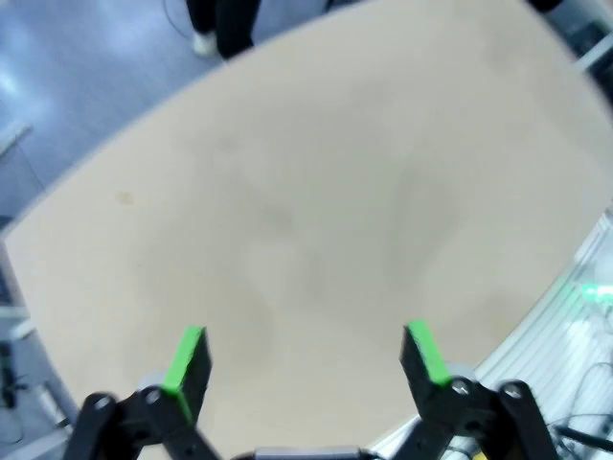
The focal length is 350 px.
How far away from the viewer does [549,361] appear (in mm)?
591

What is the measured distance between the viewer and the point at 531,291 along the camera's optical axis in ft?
1.545

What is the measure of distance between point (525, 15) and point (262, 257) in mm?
806

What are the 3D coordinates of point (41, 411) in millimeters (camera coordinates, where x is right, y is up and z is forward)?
(-1265, -839, 1160)

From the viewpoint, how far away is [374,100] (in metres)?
0.506

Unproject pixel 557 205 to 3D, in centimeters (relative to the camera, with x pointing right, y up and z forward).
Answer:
(44.6, 5.5, 49.9)

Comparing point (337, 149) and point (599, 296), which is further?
point (599, 296)

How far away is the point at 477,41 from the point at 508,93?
0.123 metres

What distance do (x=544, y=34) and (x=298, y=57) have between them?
605 mm

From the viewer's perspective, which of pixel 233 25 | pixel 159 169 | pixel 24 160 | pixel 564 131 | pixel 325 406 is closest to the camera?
pixel 325 406

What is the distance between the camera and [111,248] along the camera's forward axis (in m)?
0.450

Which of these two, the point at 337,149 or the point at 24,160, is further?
the point at 24,160

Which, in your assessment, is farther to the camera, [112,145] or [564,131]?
[564,131]

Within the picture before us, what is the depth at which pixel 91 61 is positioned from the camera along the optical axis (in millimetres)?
1480

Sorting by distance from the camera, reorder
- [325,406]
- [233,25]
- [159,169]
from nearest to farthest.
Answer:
[325,406]
[159,169]
[233,25]

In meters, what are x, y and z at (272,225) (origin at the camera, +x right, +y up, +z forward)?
(-0.044, 0.015, 0.467)

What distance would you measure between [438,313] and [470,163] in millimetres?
239

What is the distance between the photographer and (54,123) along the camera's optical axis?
1411mm

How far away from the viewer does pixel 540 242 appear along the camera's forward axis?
485mm

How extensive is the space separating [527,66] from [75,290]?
0.912 m

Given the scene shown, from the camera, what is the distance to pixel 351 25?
20.89 inches

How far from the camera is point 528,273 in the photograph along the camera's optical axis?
1.561 ft

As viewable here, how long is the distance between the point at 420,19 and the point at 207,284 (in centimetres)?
59.7
